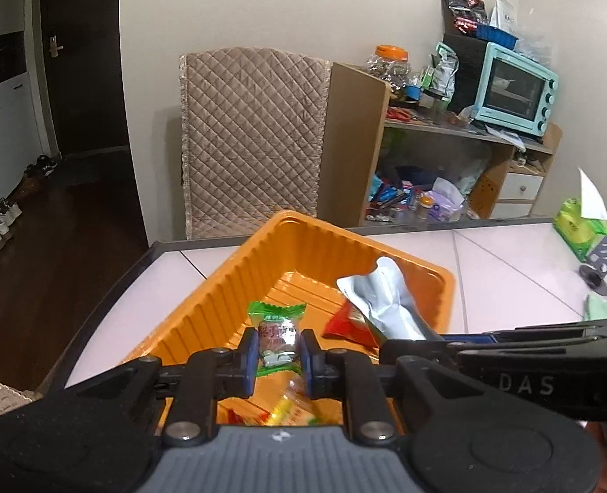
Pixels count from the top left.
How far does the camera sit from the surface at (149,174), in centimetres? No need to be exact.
Roughly 116 cm
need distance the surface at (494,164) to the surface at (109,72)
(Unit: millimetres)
Roughly 2594 mm
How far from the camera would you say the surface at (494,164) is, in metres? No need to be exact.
Roughly 1.09 m
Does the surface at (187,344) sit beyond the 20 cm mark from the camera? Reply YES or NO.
YES
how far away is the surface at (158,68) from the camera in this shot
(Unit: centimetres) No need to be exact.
Roughly 91 cm
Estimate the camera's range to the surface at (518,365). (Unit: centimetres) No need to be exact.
Roughly 9 cm
